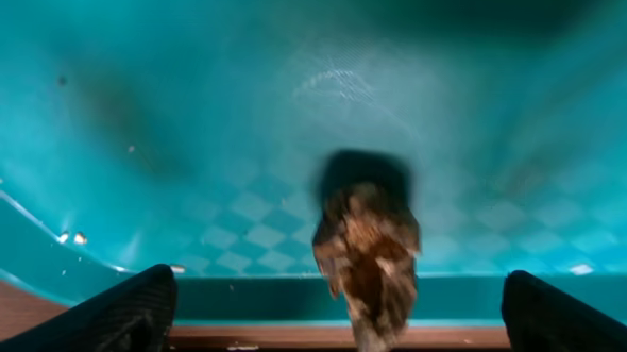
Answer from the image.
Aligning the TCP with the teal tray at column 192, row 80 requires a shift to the left.
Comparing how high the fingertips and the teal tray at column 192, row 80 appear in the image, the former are lower.
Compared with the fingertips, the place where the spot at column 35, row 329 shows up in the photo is lower.
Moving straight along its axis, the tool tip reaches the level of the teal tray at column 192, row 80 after 0.9 cm.
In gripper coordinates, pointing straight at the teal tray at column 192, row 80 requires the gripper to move up.
